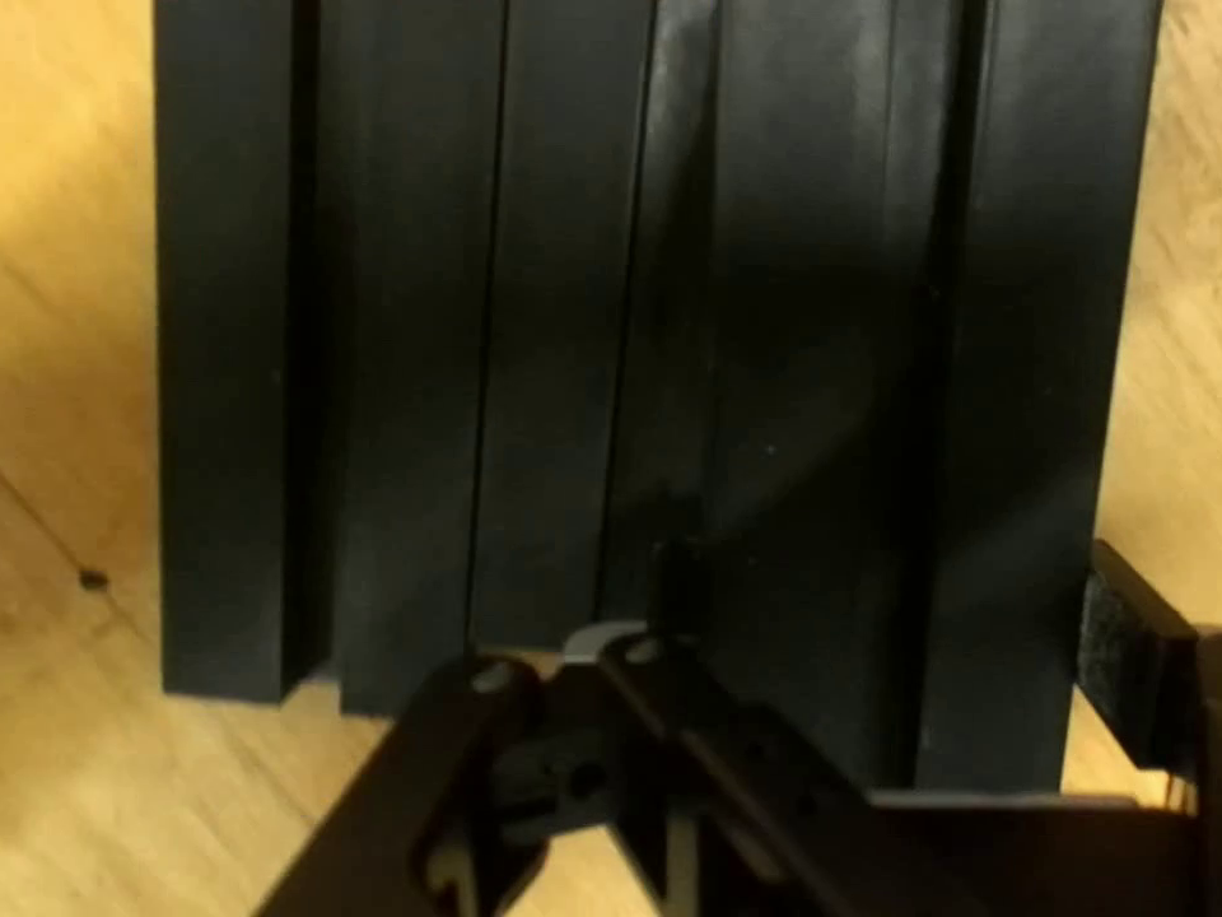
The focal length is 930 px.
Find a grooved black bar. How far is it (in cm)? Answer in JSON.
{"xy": [574, 59], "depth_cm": 16.6}
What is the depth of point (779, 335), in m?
0.140
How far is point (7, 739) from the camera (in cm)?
21.8
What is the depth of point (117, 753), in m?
0.218
